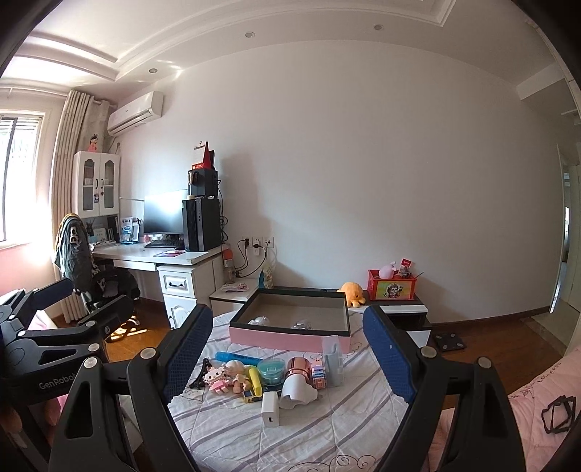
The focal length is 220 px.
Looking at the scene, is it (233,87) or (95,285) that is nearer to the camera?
(95,285)

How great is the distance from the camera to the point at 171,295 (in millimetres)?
1348

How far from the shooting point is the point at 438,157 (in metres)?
1.363

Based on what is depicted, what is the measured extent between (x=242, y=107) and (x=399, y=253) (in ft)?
5.700

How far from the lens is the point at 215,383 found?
0.334 metres

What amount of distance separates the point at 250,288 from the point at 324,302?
3.191 ft

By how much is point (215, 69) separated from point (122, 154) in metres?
1.434

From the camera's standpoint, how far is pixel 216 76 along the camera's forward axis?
5.155ft

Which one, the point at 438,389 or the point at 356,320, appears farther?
the point at 356,320

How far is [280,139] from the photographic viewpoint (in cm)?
158.4

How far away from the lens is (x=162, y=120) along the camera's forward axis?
1750 mm

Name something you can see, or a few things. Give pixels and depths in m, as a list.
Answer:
- striped round desk (327, 428): 0.254 m
- white charger (271, 408): 0.267 m
- blue marker (238, 358): 0.421 m
- yellow highlighter (256, 382): 0.327 m
- pink-walled box (290, 336): 0.469 m
- rose-gold cylinder (299, 367): 0.368 m

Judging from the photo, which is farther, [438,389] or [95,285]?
[95,285]

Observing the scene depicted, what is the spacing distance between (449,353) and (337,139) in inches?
72.54

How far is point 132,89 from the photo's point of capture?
1670mm

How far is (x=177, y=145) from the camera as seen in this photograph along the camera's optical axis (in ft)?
5.753

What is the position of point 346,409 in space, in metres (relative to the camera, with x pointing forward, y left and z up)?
(0.291, -0.100, -0.264)

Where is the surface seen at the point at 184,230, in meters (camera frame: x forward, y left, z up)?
(1.464, 0.721, 0.129)
